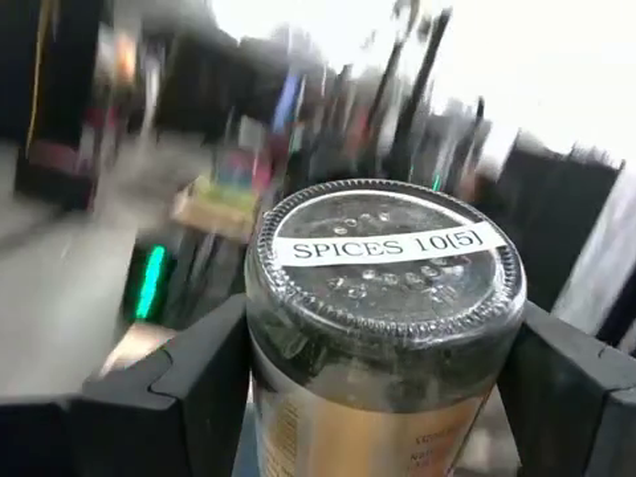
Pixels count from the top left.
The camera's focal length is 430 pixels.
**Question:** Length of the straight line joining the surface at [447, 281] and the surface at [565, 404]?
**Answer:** 3 cm

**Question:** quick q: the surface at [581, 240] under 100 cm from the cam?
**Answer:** no

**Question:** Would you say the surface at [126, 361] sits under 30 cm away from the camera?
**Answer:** no

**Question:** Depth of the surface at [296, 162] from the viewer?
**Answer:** 304 cm

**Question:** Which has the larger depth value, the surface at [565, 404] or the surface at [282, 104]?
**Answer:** the surface at [282, 104]

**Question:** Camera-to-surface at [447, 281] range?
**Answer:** 8 cm

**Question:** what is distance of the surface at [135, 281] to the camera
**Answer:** 233 cm

